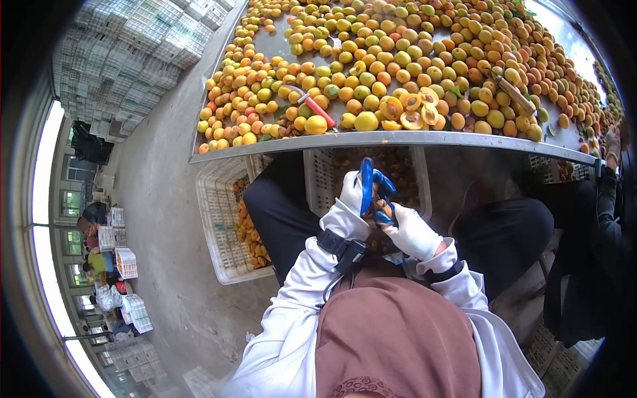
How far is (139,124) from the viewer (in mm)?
1882

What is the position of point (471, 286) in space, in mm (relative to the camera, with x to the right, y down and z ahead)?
(253, 153, 262)

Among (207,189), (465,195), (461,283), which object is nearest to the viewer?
(461,283)

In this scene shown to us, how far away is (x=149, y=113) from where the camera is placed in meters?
1.77

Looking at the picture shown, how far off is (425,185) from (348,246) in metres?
0.28

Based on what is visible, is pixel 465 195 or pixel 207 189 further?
pixel 207 189

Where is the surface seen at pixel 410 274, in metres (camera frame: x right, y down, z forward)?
(0.166, 0.152, 0.361)

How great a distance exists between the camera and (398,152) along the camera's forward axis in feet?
2.40

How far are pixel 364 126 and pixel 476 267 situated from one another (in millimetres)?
661

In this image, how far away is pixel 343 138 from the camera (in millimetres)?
398

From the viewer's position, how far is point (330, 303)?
29.4 cm

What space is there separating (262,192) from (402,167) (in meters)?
0.48

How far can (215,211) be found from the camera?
34.10 inches

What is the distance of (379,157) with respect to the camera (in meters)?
0.76

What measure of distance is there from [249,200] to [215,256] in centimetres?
47.3

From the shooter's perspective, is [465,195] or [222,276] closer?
[465,195]

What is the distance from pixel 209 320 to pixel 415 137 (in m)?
1.61

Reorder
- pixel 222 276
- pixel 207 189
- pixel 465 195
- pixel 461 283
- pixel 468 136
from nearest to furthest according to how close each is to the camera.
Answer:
pixel 461 283
pixel 468 136
pixel 465 195
pixel 222 276
pixel 207 189

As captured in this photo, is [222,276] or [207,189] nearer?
[222,276]

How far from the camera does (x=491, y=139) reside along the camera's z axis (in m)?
0.29

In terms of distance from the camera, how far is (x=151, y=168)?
1.55 meters

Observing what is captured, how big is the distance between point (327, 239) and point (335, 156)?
1.746ft

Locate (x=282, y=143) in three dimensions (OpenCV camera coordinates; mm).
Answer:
(-100, -125, 444)
